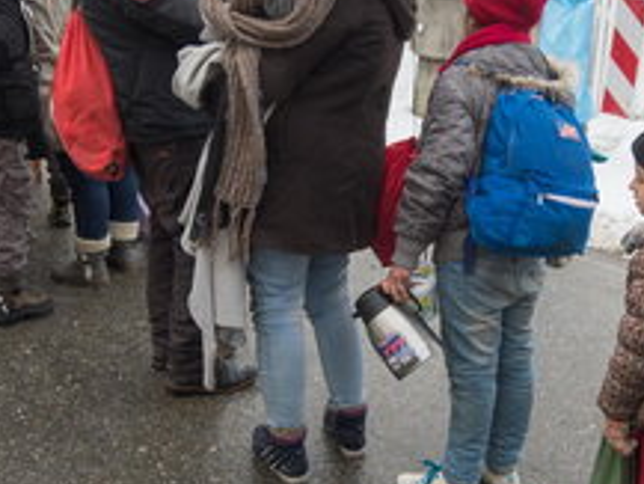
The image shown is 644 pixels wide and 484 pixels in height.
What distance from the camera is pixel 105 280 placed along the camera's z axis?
15.6 feet

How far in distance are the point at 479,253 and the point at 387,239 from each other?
0.36 m

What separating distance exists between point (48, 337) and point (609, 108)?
5145mm

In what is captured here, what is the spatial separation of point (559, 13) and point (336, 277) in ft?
16.7

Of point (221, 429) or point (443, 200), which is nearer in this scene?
point (443, 200)

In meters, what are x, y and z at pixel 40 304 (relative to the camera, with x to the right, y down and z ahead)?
(-1.25, 0.28, 4.32)

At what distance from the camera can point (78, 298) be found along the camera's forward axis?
4565 millimetres

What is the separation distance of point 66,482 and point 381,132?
152 centimetres

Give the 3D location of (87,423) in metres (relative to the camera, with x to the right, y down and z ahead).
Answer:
(-0.82, 0.65, 3.41)

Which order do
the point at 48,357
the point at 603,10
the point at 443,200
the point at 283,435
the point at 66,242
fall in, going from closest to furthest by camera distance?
1. the point at 443,200
2. the point at 283,435
3. the point at 48,357
4. the point at 66,242
5. the point at 603,10

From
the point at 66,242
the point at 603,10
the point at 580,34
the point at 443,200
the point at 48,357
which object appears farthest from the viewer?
the point at 603,10

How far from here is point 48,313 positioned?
14.3ft

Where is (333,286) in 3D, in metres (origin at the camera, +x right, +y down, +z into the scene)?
(0.05, 0.14, 2.91)

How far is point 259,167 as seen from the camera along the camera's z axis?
257 cm

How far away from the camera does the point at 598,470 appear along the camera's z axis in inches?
88.2

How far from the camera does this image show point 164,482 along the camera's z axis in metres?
3.02

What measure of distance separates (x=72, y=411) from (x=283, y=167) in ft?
4.81

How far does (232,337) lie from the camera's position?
11.6 feet

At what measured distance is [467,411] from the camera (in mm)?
2657

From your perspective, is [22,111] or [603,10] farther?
[603,10]

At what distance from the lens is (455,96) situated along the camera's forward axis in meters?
2.35

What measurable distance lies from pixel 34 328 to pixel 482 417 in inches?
92.5

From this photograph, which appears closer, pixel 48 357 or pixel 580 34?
pixel 48 357
